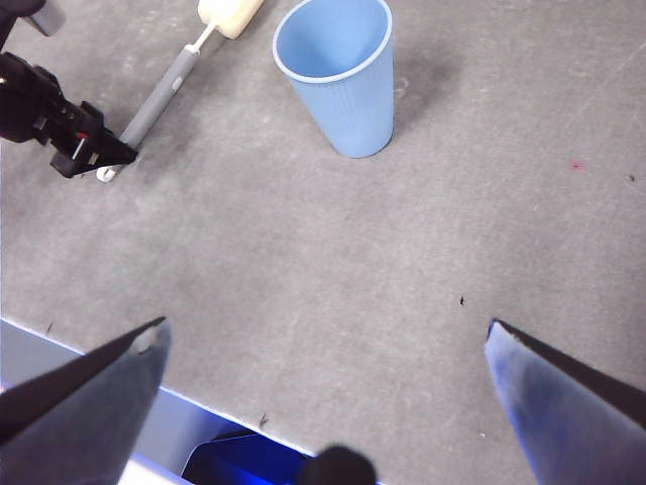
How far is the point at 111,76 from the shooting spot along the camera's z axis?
1.690 ft

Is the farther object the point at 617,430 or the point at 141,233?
the point at 141,233

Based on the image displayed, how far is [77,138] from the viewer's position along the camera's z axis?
0.382 meters

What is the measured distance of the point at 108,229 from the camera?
0.426 metres

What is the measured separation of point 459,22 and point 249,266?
291mm

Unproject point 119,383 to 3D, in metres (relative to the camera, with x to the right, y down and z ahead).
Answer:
(-0.045, 0.030, 0.098)

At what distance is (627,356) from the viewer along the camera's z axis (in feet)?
0.918

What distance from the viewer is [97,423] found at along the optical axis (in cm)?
9.1

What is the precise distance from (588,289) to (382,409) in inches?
6.20

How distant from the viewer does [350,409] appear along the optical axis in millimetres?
308

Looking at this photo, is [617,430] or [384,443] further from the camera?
[384,443]

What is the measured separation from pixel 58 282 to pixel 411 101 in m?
0.356

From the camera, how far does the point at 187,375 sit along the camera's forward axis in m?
0.347

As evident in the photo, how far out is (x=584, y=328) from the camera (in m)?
0.292

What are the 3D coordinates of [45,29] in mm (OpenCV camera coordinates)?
(-210, -155, 334)

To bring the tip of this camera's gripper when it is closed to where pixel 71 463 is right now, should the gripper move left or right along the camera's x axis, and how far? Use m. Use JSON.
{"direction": "left", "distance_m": 0.047}

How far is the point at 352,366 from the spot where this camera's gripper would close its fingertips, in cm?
19.6

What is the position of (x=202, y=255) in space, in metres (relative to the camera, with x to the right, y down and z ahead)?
(-0.110, 0.012, 0.388)

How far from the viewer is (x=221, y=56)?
1.583ft

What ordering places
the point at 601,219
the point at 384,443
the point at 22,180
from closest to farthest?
the point at 384,443, the point at 601,219, the point at 22,180

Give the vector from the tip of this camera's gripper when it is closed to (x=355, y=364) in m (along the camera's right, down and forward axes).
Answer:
(0.017, 0.061, 0.186)

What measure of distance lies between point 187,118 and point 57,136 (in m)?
0.122

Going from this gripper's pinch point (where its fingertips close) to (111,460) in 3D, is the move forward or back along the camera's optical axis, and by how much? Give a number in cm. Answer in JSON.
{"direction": "back", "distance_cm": 3.7}

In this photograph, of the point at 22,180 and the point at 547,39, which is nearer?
the point at 547,39

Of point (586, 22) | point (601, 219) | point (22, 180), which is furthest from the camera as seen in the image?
point (22, 180)

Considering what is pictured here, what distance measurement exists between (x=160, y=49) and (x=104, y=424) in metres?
0.509

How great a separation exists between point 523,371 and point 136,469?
302 millimetres
